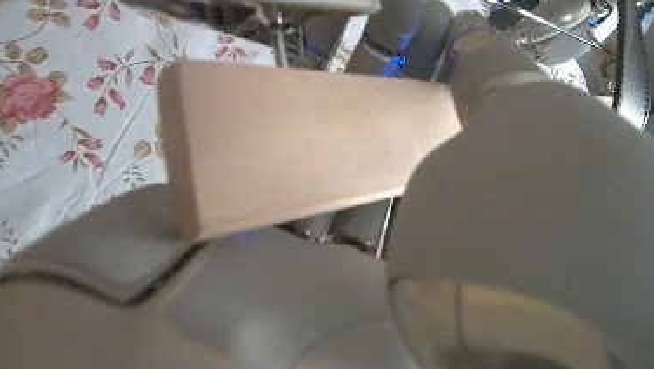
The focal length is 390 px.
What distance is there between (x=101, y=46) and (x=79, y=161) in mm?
142

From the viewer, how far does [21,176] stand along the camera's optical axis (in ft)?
1.635

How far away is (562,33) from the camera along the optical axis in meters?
0.387

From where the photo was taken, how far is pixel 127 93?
0.545 metres

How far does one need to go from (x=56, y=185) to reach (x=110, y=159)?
63 millimetres

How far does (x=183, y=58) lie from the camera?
574 mm

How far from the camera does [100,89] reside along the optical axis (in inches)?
20.90

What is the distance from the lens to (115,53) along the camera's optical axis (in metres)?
0.538

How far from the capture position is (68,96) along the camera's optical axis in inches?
20.32

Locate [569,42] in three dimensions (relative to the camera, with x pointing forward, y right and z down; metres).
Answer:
(0.394, 0.269, -0.145)

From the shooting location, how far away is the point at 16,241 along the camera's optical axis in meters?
0.498

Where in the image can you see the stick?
(296, 148)

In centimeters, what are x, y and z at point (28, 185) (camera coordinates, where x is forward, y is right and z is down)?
(50.1, -35.3, -0.2)
